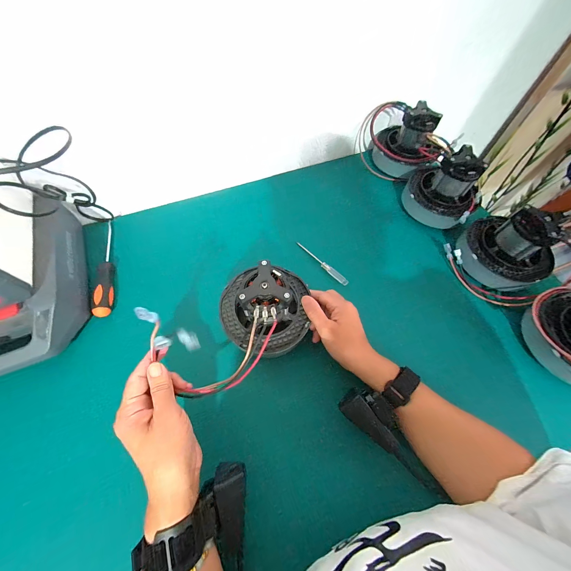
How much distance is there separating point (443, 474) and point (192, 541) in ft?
0.86

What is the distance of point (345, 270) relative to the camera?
1.786 ft

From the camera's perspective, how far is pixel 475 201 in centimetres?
44.2

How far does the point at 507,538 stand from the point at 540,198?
121.7 cm

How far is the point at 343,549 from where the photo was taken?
207mm

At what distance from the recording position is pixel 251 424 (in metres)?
0.32

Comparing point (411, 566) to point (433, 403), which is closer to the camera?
point (411, 566)

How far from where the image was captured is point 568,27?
514 mm

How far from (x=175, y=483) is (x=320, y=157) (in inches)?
22.66

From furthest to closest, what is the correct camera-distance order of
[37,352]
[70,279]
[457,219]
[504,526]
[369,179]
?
[369,179], [457,219], [70,279], [37,352], [504,526]

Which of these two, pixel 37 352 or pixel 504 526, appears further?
pixel 37 352

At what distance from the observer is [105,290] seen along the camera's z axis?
0.38 m

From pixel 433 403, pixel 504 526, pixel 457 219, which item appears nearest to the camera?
pixel 504 526

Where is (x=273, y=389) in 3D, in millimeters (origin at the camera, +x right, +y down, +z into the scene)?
(-16, 142, 342)

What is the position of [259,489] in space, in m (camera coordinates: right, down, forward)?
(-0.031, 0.236, 0.290)

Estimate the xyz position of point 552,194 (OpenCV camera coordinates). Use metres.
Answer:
(0.987, -0.337, 0.923)

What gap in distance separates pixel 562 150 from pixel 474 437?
3.202 feet

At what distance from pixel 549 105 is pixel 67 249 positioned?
1.08 meters

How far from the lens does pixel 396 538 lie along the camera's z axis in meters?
0.20

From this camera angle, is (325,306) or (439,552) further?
(325,306)

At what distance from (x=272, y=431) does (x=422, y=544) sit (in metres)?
0.18

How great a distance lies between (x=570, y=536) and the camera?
17.7 cm

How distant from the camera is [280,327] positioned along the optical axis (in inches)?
13.18
